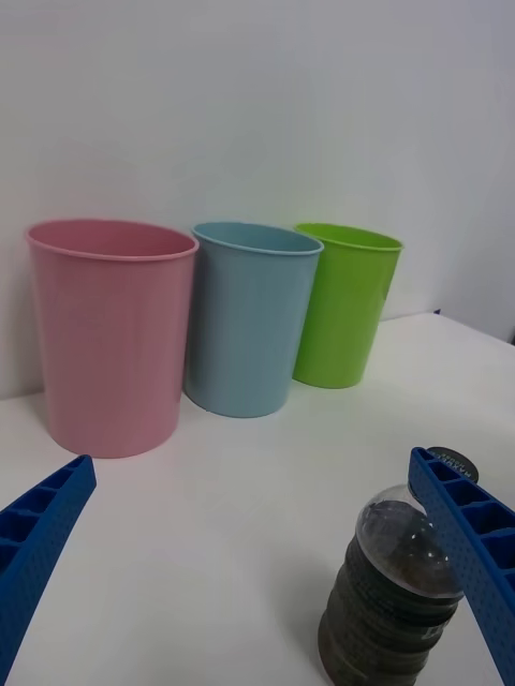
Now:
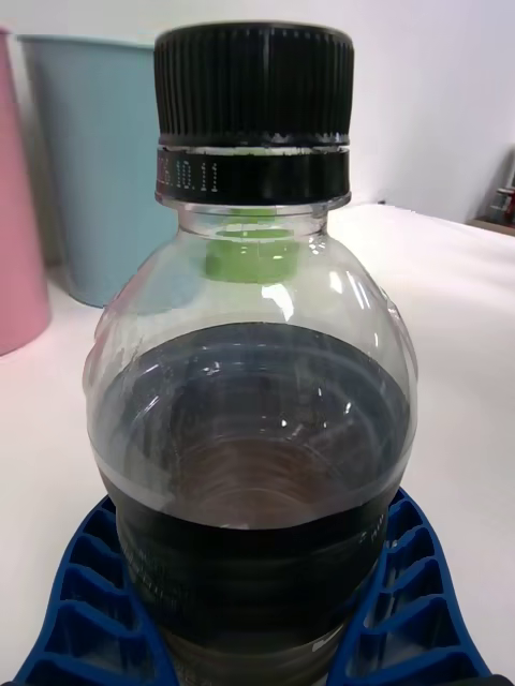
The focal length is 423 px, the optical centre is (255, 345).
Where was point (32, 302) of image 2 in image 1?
[174, 412]
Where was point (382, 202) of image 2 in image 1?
[437, 311]
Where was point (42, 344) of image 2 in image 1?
[175, 443]
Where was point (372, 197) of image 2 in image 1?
[429, 306]
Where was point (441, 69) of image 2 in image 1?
[500, 208]
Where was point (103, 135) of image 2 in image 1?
[243, 303]
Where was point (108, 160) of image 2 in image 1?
[243, 318]
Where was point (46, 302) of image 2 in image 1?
[178, 408]
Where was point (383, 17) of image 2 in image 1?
[451, 177]
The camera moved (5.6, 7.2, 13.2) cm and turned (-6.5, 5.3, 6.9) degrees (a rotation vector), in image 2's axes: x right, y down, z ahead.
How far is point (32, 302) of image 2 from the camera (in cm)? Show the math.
Same point in image 1: (174, 412)
Lens distortion: small
With the camera's turn undone = (174, 412) rotated by (6.5, -5.3, -6.9) degrees = (140, 376)
Shift in x = 140 - 32 = 108 px
Pixels from centre = 140 - 255 = -115 px
Depth = (focal length * move right - pixels from centre * move ahead) / shift = (423 * 5.6 - (-115) * 13.2) / 108 = (2368.8 - (-1518)) / 108 = 3886.8 / 108 = 36.0 cm
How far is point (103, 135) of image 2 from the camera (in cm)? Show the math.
Same point in image 1: (243, 303)
Lens distortion: small
With the camera's turn undone = (243, 303) rotated by (6.5, -5.3, -6.9) degrees = (195, 258)
Shift in y = 258 - 135 = 123 px
Pixels from centre = 258 - 345 = -87 px
Depth = (focal length * move down - pixels from centre * move ahead) / shift = (423 * 7.2 - (-87) * 13.2) / 123 = (3045.6 - (-1148.4)) / 123 = 4194 / 123 = 34.1 cm
